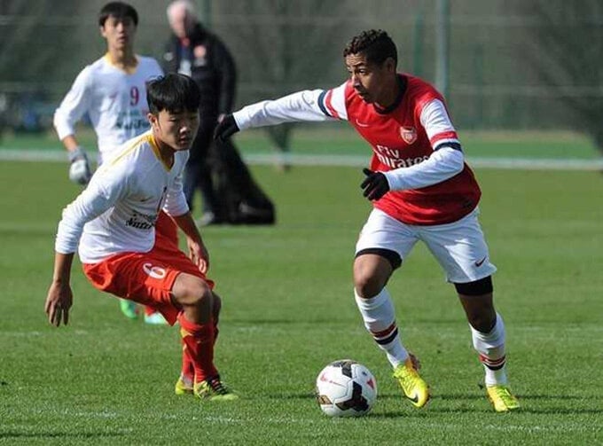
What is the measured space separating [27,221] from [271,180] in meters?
18.9

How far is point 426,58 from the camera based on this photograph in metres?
64.1

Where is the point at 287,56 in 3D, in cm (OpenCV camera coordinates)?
(-28, -337, 6456)

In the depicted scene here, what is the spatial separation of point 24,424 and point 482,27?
49019mm

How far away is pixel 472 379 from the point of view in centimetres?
1856

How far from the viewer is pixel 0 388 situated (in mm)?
17672

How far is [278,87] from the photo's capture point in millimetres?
63906

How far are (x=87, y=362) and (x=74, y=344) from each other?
1747 millimetres

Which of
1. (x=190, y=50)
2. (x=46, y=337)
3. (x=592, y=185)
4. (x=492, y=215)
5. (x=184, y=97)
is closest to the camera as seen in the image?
(x=184, y=97)

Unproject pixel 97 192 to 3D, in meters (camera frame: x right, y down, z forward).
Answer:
(-1.03, -0.15, 16.20)

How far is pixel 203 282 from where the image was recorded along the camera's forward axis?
55.2 feet

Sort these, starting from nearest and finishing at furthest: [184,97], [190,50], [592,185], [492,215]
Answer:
[184,97]
[190,50]
[492,215]
[592,185]

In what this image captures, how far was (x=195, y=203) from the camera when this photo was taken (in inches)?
2039

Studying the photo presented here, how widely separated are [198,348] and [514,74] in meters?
47.2

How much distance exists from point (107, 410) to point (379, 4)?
50.4 meters

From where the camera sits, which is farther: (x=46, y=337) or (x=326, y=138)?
(x=326, y=138)

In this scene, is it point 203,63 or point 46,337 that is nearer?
point 46,337

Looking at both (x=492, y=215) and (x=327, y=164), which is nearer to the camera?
(x=492, y=215)

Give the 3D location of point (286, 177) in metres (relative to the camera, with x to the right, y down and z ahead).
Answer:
(-0.30, -0.93, 65.75)

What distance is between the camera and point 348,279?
30094 millimetres

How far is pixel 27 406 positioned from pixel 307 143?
52371mm

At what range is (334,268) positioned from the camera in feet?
105

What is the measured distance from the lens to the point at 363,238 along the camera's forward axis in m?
17.0
